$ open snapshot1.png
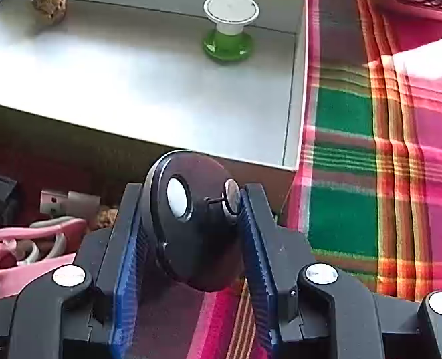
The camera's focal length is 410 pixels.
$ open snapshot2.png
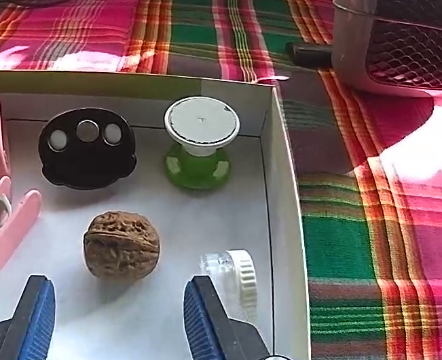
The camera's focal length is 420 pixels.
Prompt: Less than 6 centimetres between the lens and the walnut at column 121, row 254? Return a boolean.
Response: false

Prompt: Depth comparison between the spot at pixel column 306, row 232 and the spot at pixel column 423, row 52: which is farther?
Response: the spot at pixel column 423, row 52

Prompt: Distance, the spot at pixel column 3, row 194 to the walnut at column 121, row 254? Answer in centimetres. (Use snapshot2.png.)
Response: ~6.6 centimetres

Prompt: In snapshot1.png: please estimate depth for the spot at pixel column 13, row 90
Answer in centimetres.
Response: ~22.6 centimetres

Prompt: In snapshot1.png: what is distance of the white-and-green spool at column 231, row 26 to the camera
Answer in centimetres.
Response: ~23.8 centimetres

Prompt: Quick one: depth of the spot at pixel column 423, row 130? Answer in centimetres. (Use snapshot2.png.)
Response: ~27.4 centimetres

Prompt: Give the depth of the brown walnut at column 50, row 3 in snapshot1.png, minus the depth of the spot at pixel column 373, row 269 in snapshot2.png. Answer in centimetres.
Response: 5.4 centimetres

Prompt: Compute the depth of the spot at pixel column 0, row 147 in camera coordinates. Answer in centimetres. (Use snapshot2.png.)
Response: ~17.8 centimetres

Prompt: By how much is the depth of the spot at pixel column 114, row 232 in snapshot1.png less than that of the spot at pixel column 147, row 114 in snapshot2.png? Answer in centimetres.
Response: 12.1 centimetres

